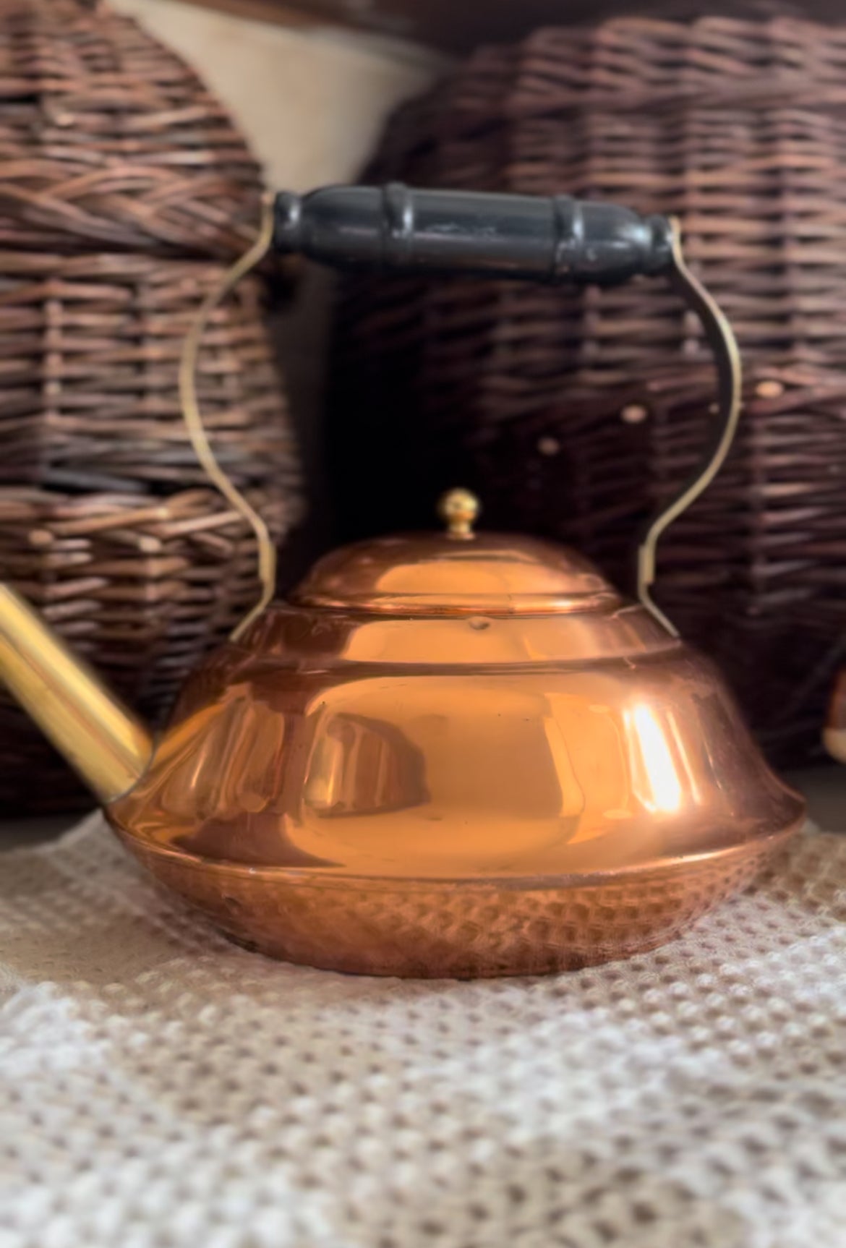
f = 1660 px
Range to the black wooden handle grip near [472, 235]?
48.6 cm or so.
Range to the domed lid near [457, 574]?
46.6 cm or so.
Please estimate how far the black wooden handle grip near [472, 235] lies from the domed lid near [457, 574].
Roughly 10.2 cm in a straight line.
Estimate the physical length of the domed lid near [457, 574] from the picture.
Maybe 8.6 cm.
